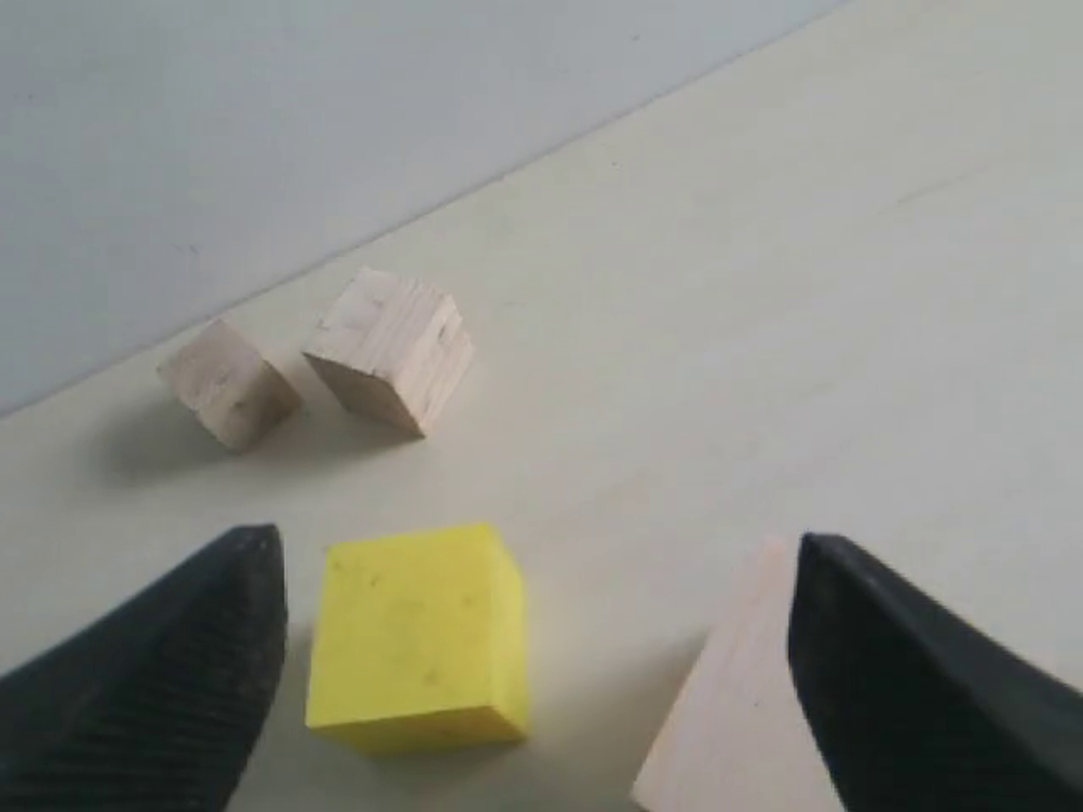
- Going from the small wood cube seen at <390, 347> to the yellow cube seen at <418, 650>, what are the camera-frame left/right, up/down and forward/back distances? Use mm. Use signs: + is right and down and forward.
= +25, +99, -88
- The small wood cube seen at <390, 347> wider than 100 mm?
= No
